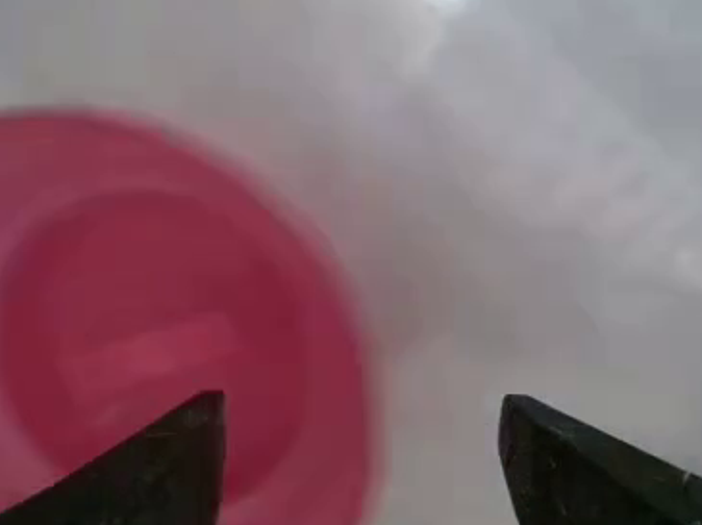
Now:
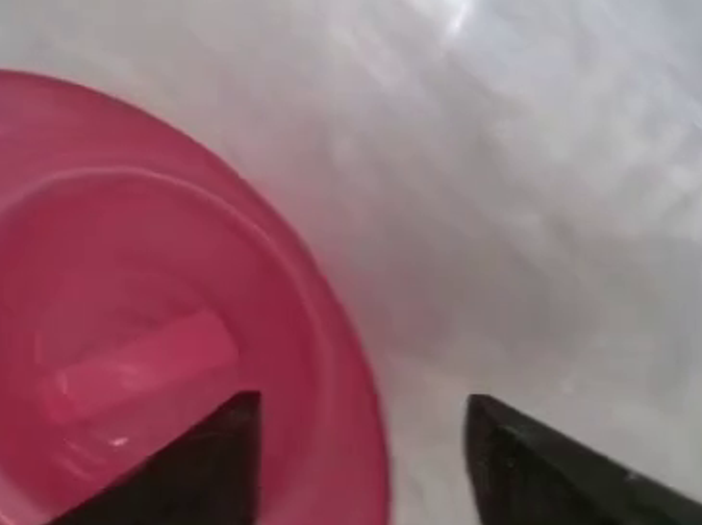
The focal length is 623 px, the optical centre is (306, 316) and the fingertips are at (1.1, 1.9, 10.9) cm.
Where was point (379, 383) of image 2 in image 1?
[377, 373]
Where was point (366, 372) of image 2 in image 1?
[365, 362]
